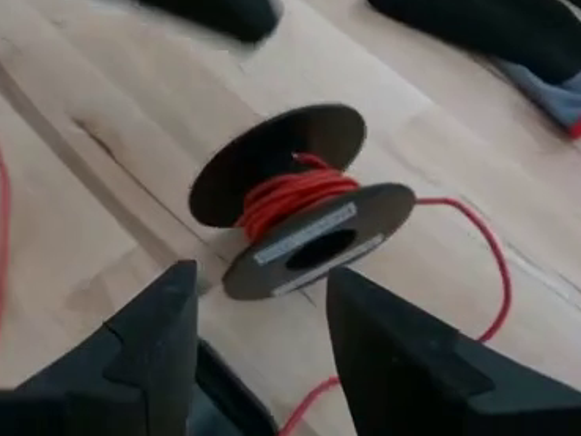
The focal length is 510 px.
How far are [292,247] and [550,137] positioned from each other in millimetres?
206

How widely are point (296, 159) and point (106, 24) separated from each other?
5.80 inches

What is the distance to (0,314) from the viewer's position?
159 millimetres

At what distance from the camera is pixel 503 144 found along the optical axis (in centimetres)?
28.0

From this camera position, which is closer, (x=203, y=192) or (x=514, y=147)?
(x=203, y=192)

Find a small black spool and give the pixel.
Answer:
[303,203]

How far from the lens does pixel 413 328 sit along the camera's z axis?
8.0cm

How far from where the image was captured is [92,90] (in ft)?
0.718

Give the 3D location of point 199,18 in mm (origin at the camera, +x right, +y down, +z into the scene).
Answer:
(-26, -57, 141)

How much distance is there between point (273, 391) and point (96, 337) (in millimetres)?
118

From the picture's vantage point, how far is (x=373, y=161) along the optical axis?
0.247 m

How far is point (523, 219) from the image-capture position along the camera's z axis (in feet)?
0.835

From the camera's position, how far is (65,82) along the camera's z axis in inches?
8.52

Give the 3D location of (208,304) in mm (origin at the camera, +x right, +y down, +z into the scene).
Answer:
(-30, 31, 185)

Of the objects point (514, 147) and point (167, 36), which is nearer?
point (167, 36)

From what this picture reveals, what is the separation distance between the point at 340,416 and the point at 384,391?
4.17 inches

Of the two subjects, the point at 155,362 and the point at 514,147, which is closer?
the point at 155,362

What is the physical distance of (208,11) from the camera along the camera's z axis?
0.139m
